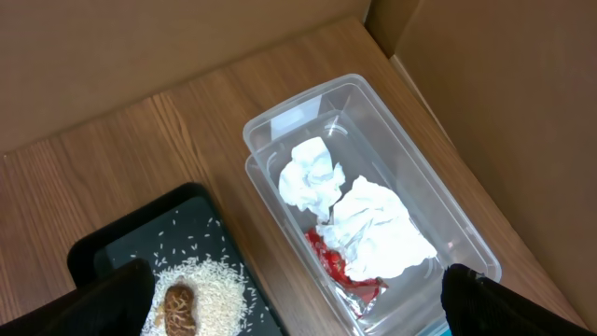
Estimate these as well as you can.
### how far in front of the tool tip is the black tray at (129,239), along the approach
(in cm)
25.5 centimetres

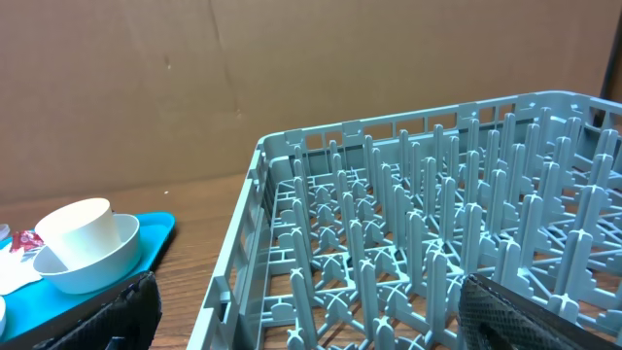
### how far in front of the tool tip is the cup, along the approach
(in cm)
21.9 centimetres

